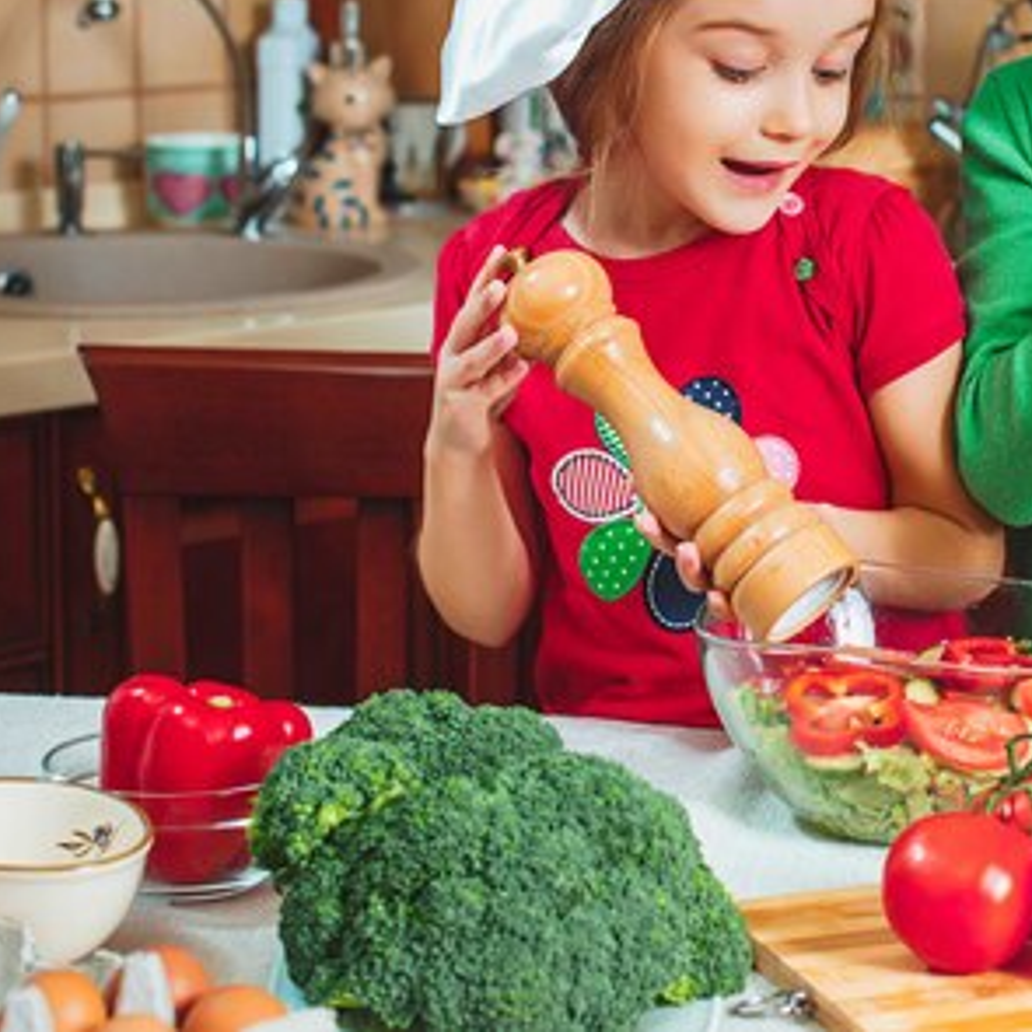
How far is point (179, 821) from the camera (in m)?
1.177
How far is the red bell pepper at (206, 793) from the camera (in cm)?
123.3
